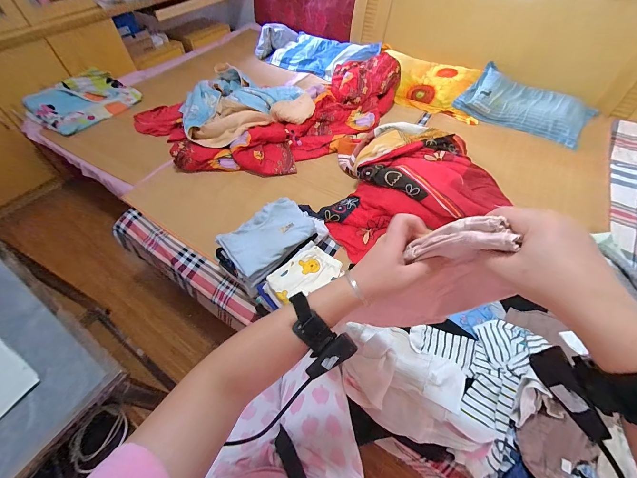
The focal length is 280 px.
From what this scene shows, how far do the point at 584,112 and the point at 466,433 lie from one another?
1849 millimetres

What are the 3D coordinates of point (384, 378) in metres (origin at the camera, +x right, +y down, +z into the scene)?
(0.164, 0.347, 0.697)

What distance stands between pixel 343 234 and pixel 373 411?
23.31 inches

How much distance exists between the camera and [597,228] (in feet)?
3.596

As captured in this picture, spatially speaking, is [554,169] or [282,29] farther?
[282,29]

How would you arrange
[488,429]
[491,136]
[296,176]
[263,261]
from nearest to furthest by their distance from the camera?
[488,429], [263,261], [296,176], [491,136]

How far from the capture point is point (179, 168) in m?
1.295

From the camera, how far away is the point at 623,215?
44.69 inches

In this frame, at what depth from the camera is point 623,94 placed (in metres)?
1.520

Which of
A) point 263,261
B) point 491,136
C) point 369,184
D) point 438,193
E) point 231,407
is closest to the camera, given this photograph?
point 231,407

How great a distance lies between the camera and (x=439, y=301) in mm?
407

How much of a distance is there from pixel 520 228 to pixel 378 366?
1.824 feet

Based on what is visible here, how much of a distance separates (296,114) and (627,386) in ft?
4.767

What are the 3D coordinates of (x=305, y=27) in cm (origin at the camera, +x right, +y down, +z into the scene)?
(-10.1, -166.1, 220.5)

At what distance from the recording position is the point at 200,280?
102.6cm

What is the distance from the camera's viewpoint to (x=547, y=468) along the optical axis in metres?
0.601

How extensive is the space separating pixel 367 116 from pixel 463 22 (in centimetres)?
111.3

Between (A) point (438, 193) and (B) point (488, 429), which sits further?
(A) point (438, 193)

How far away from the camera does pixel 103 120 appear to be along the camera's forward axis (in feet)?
5.185

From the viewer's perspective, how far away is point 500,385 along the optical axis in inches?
27.13

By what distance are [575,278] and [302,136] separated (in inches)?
53.21

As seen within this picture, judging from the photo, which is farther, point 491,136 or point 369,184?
point 491,136

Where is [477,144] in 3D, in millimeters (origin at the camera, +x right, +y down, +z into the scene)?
(833, -498, 1471)
